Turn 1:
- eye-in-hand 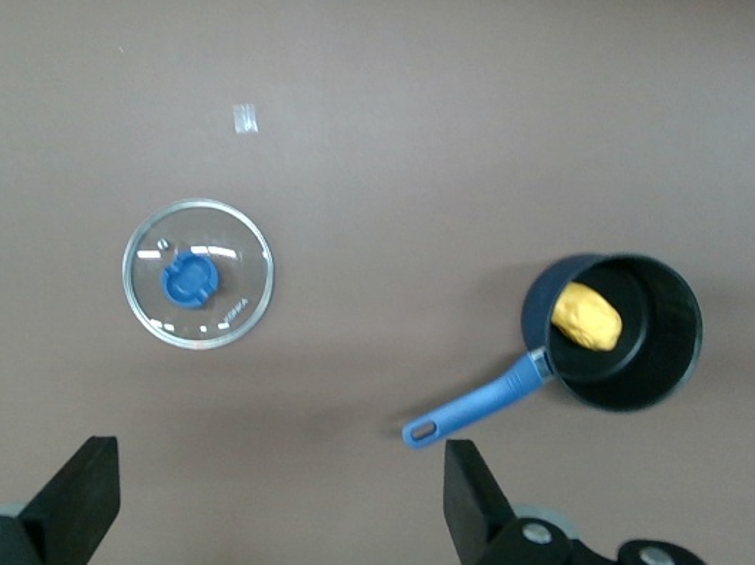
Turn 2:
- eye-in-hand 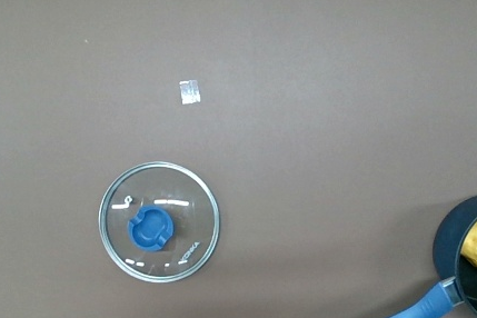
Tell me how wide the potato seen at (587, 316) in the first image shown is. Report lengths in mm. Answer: ~82 millimetres
